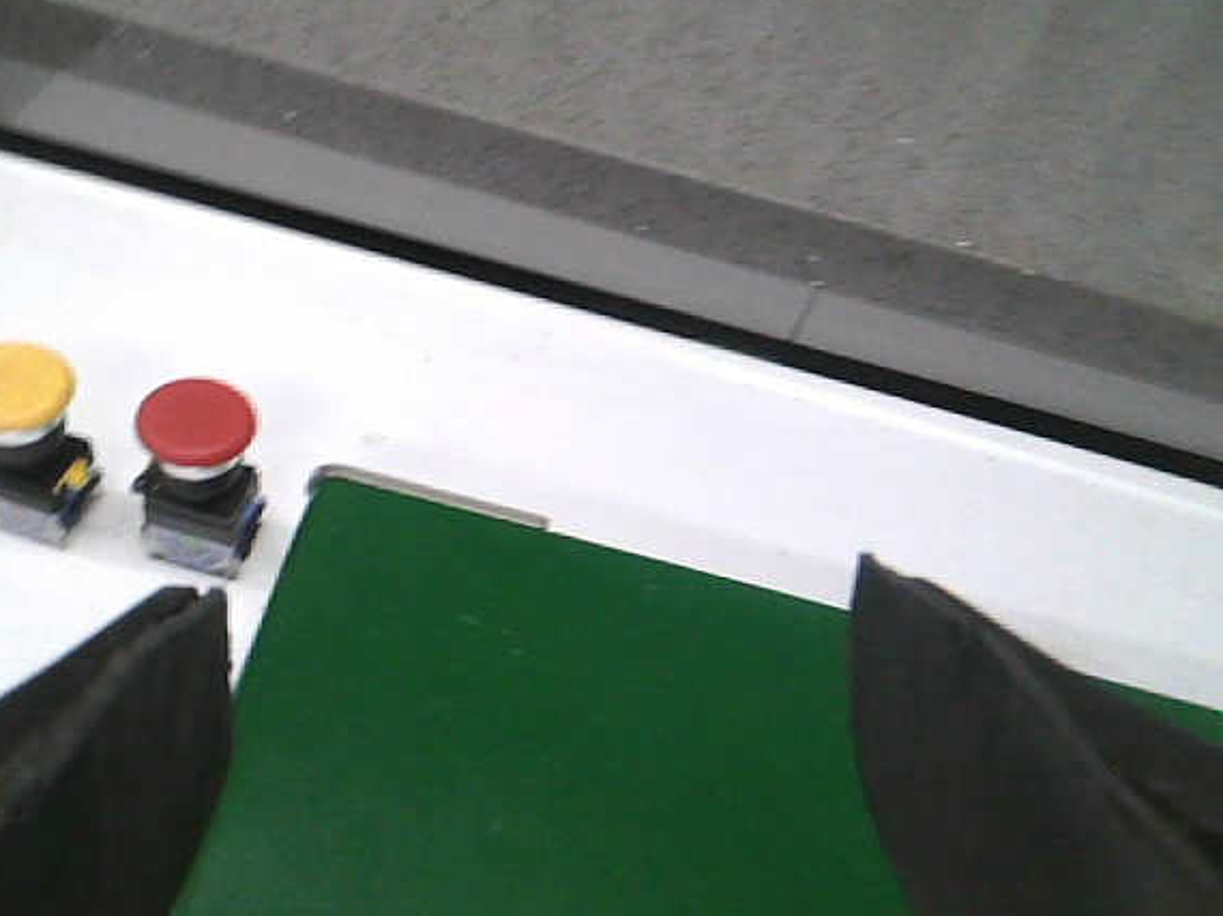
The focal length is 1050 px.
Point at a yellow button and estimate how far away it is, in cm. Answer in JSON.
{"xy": [13, 387], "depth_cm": 33.9}
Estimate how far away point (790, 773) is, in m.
0.312
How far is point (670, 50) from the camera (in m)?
0.529
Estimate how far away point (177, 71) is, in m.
0.471
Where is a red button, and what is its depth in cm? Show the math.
Pixel: (196, 421)
Endpoints: (138, 422), (256, 422)
Size in pixels = 256 - 138 = 118 px
Actual size ≈ 3.6 cm
Depth = focal length * actual size / size in pixels = 1050 * 3.6 / 118 = 32.0 cm
